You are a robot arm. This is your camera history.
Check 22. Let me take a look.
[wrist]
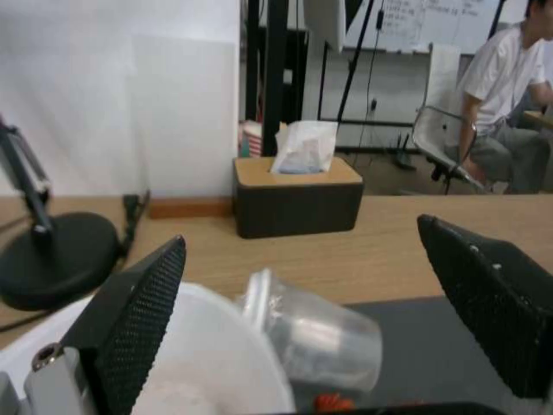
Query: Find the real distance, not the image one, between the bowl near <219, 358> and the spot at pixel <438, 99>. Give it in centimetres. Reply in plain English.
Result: That's roughly 192.0 cm.
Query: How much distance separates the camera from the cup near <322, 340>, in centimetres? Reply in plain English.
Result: Its depth is about 29.4 cm.
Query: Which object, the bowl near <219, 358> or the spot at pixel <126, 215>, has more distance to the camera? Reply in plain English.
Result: Probably the spot at pixel <126, 215>.
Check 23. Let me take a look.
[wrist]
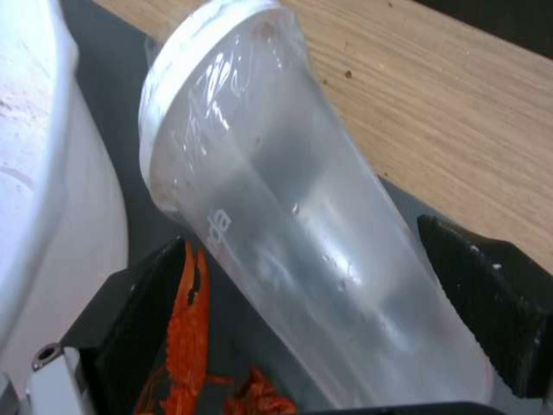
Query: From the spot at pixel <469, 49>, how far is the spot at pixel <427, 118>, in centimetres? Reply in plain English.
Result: The distance is about 6.9 cm.
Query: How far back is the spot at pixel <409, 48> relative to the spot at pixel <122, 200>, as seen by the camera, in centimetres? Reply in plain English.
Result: Roughly 5.2 cm.
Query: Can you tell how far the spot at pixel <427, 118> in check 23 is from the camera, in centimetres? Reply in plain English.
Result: The camera is 20.8 cm from the spot at pixel <427, 118> in check 23.
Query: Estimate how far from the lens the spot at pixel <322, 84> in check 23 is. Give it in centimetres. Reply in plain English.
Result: Around 21.4 cm.
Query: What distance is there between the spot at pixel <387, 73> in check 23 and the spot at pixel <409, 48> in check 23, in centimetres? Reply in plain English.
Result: ~2.9 cm
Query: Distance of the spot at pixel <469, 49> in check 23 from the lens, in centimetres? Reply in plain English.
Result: The depth is 22.7 cm.
